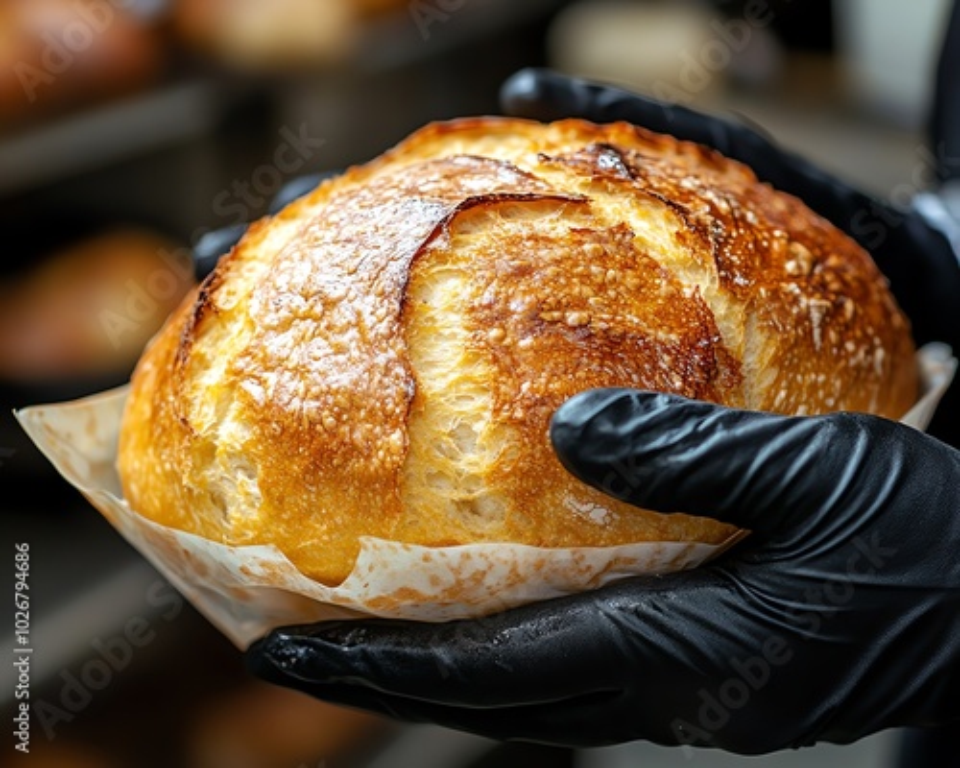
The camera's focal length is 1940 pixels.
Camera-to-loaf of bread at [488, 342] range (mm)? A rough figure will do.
399
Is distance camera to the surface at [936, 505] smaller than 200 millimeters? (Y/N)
N
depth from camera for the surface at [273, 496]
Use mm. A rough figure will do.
402
